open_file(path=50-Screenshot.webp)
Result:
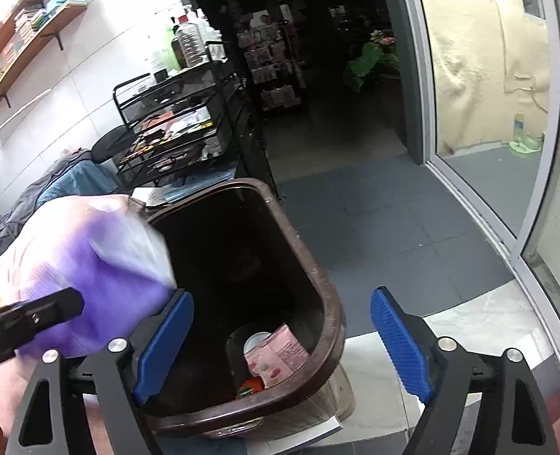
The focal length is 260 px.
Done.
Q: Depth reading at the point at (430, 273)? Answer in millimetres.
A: 841mm
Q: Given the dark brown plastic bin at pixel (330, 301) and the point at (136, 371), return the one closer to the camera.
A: the point at (136, 371)
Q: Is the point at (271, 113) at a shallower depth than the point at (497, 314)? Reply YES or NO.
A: NO
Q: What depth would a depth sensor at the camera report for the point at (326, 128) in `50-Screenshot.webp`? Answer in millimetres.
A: 2194mm
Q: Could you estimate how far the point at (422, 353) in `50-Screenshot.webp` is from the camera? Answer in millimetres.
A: 68mm
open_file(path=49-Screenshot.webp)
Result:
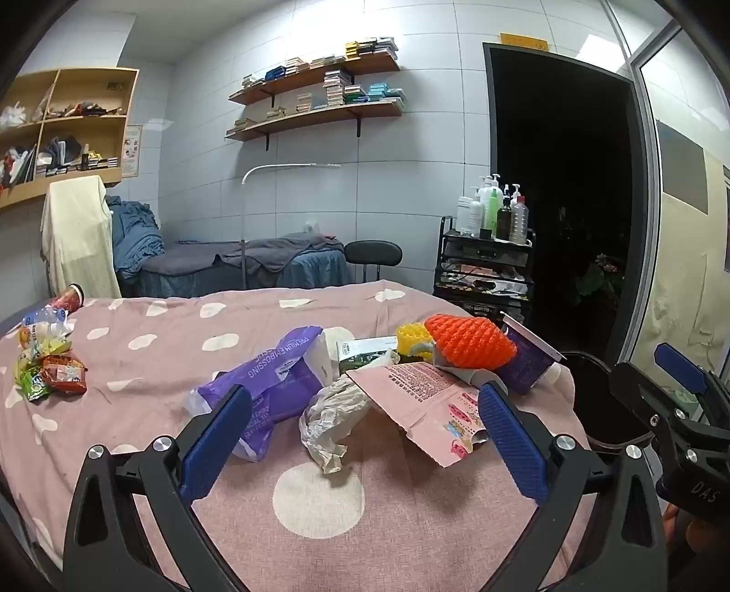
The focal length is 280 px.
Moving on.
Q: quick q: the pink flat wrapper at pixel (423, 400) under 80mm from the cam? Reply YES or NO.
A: NO
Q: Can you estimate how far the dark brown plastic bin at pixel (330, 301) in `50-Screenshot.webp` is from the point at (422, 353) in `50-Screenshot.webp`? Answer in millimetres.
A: 110mm
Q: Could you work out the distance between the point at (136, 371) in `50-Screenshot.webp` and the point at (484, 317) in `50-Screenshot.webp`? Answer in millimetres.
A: 948mm
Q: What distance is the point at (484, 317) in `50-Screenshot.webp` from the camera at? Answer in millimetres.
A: 631mm
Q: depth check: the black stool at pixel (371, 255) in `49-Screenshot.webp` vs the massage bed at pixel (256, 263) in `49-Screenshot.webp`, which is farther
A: the black stool
